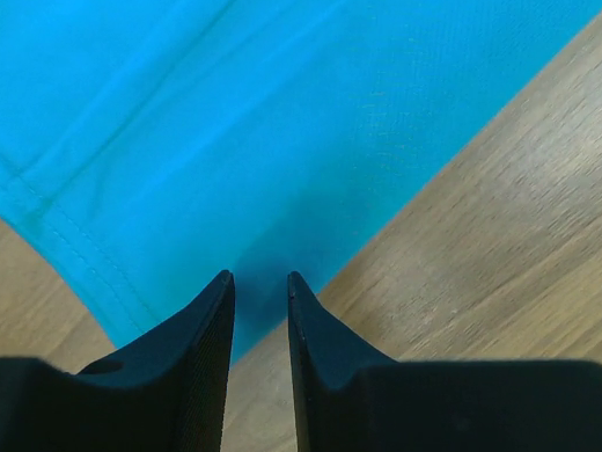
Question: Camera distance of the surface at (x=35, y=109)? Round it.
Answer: 16 cm

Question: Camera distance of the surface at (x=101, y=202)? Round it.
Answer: 16 cm

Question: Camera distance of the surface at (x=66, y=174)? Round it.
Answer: 16 cm

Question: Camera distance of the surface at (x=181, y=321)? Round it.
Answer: 10 cm

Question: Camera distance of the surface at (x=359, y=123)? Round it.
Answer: 15 cm

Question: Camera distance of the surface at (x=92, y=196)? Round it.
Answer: 16 cm

